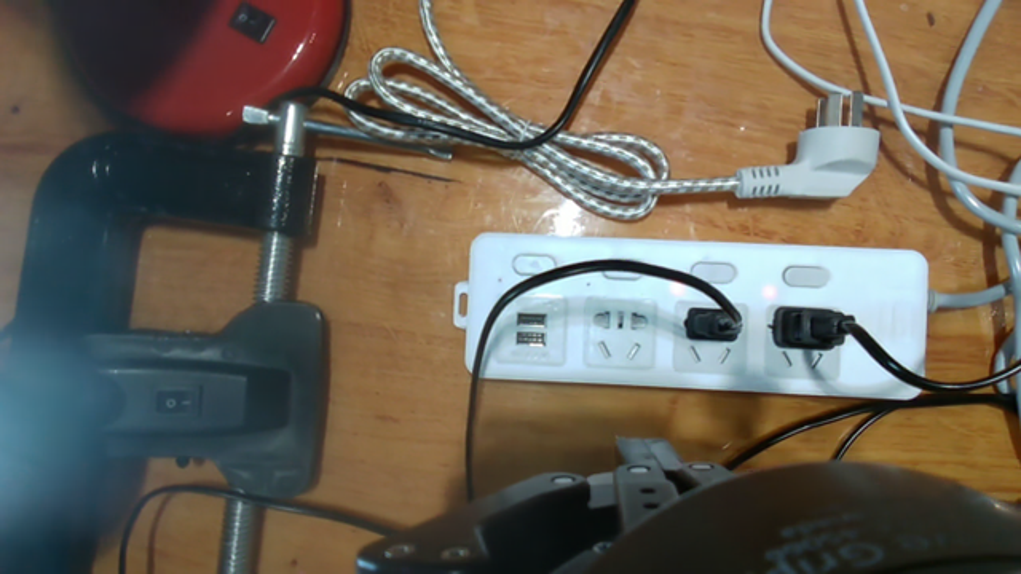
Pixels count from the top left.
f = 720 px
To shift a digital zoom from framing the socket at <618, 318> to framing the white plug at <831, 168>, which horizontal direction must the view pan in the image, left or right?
Right

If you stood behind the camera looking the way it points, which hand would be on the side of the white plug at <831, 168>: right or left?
Right

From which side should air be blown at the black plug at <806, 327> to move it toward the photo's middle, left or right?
Right

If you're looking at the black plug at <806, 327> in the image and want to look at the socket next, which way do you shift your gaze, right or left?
Left

